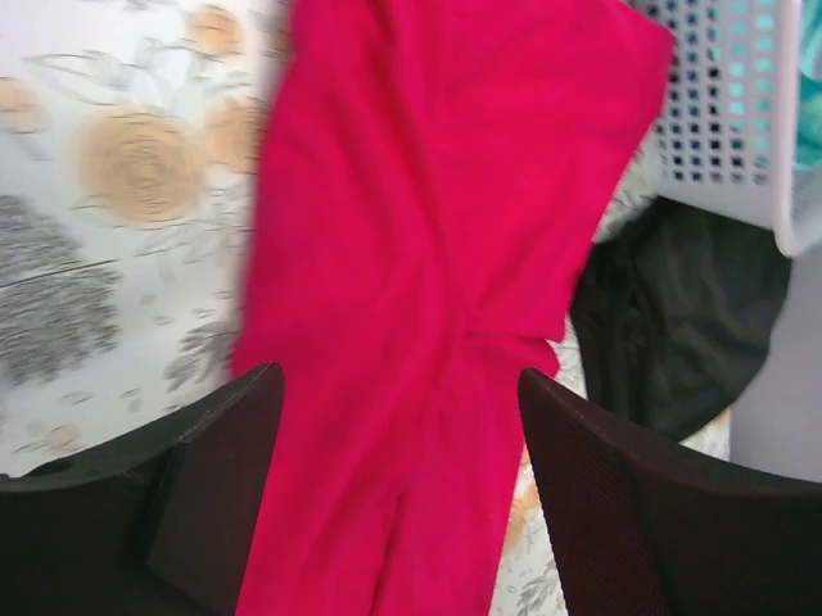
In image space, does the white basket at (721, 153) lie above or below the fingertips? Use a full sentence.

In the image, the white basket at (721, 153) is above the fingertips.

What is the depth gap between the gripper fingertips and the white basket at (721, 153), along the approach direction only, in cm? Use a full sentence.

The axial distance from the jaws to the white basket at (721, 153) is 18.6 cm.

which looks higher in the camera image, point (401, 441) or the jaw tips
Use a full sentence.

The jaw tips are higher in the camera image.

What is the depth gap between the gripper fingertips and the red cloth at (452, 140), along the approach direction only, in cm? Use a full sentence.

The axial distance from the jaws to the red cloth at (452, 140) is 14.9 cm.

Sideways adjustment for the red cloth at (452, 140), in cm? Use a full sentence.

The TCP must translate sideways to align with the red cloth at (452, 140), by 2.7 cm to the right.

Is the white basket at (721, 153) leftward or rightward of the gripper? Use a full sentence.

Relative to the end effector, the white basket at (721, 153) falls on the right.

